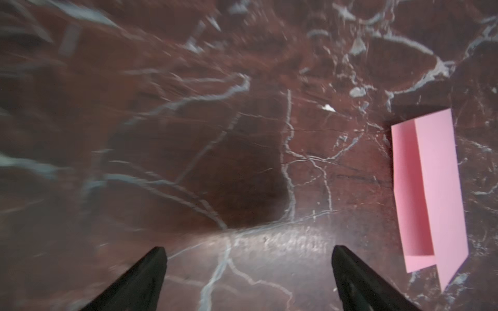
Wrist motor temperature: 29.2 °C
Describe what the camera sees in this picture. A dark reddish-brown surface with pale, marble-like veins fills most of the view. A folded pink piece that looks like paper or card lies near the right edge, and two dark gripper fingertips show at the bottom.
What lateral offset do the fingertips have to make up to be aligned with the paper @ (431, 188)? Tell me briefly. About 15.4 centimeters right, I think.
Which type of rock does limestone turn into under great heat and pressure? Limestone turns into marble, a metamorphic rock.
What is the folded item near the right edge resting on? The folded pink item is resting on the veined brown surface.
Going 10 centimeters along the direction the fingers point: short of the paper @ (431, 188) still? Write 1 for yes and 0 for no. 0
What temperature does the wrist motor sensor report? The wrist motor sensor reports 29.2 °C.
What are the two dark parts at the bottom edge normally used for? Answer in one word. Gripping
